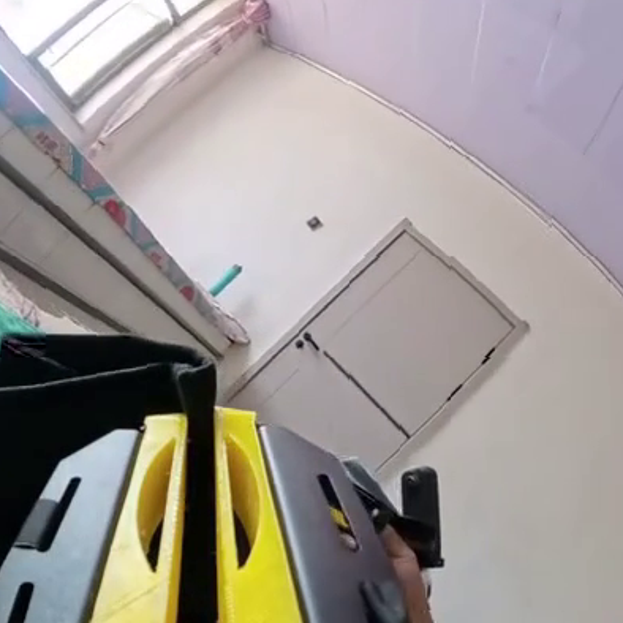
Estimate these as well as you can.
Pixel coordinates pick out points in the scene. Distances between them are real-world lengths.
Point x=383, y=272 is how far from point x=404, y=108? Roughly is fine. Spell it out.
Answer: one hundred sixty-nine centimetres
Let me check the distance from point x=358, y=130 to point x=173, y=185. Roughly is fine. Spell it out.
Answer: one hundred seventy-seven centimetres
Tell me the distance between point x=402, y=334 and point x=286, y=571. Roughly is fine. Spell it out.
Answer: three hundred fifty-two centimetres
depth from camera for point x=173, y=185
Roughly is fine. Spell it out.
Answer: three hundred ninety-four centimetres
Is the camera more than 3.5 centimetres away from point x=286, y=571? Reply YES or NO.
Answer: YES
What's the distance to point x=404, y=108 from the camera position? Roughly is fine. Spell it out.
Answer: four hundred twelve centimetres
